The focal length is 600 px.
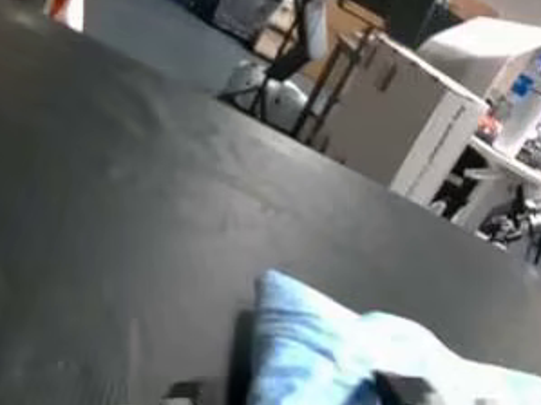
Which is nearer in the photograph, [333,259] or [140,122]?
[333,259]

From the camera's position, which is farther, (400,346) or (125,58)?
(125,58)

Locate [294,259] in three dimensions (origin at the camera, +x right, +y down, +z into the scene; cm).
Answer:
(1.5, 3.6, 36.9)

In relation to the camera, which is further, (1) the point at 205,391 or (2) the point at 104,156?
(2) the point at 104,156

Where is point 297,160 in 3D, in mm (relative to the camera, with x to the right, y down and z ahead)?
(25, -38, 549)

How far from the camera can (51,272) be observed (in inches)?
9.64

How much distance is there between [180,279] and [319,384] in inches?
3.46

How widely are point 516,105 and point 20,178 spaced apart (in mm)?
1413

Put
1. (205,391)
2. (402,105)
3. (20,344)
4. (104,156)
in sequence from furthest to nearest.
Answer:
(402,105) > (104,156) > (205,391) > (20,344)

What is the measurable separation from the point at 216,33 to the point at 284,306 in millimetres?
5782

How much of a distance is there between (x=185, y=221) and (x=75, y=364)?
14.3cm

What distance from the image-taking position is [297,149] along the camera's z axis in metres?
0.584

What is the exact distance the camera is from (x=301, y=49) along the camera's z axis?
3.628 meters

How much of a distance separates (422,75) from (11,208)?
1307 mm

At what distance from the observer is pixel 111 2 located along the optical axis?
15.447 ft

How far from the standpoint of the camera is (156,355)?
232mm

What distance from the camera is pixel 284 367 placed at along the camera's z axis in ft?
0.736

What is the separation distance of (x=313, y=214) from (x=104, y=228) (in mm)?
196

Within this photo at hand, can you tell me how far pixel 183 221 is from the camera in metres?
0.341

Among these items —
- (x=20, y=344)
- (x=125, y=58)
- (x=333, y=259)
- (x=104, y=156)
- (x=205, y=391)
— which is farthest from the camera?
(x=125, y=58)

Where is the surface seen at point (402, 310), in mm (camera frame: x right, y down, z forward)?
(87, 71, 386)

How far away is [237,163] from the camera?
18.35 inches

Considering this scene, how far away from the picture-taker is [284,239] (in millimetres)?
387
